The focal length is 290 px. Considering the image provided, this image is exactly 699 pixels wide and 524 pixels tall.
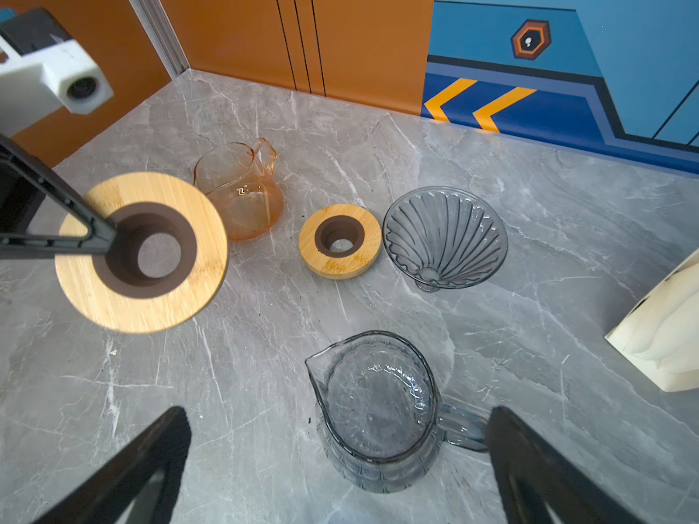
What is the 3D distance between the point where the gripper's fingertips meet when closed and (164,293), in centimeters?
15.3

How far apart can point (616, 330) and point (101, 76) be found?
0.462m

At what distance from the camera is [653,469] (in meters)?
0.243

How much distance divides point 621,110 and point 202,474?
635 millimetres

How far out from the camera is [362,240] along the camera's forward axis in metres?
0.346

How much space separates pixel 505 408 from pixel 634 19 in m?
0.474

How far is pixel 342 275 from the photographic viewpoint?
32.7 cm

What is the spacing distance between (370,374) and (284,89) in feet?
1.800

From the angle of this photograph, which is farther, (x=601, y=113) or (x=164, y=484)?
(x=601, y=113)

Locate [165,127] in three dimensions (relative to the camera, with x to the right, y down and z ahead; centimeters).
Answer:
(-35.7, -24.5, 55.5)

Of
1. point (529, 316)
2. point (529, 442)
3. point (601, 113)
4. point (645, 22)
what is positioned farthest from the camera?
point (601, 113)

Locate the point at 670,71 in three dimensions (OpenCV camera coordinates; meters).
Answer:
(0.381, -0.212, 0.354)

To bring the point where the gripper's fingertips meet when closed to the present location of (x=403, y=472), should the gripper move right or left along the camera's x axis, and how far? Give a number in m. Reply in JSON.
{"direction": "right", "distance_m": 0.042}

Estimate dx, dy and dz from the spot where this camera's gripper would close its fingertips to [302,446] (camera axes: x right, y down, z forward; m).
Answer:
(-0.039, 0.107, 0.173)

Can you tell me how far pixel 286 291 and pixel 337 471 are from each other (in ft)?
0.580

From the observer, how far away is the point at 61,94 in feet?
0.595

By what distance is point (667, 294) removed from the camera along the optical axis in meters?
0.251

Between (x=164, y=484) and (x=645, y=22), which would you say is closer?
(x=164, y=484)

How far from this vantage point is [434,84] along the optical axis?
0.483m

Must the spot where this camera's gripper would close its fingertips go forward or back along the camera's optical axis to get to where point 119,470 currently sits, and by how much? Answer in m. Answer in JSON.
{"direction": "back", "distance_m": 0.029}

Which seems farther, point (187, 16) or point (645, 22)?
point (187, 16)

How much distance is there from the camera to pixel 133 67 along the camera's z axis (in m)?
0.632

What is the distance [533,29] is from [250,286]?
474 millimetres

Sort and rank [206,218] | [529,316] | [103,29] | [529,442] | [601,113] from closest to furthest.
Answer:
[529,442] → [206,218] → [529,316] → [601,113] → [103,29]

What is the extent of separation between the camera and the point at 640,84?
37.3 cm

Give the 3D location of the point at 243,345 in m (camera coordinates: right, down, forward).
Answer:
(-0.116, 0.084, 0.321)

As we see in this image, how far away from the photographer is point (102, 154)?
20.82 inches
